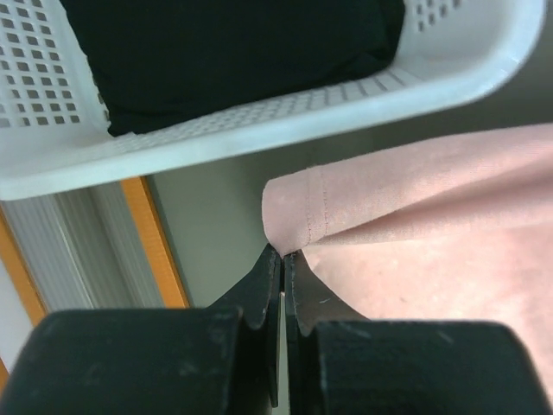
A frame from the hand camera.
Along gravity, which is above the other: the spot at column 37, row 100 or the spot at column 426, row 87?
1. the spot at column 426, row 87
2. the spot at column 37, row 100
1
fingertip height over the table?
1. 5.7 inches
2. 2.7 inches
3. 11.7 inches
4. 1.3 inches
1
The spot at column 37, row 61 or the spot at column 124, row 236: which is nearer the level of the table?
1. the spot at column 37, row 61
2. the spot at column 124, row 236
2
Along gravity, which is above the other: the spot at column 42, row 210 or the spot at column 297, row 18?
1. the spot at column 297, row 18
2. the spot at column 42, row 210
1
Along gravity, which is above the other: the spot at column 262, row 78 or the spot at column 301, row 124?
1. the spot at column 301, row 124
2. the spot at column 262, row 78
1
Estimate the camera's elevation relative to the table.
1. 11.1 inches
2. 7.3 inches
1
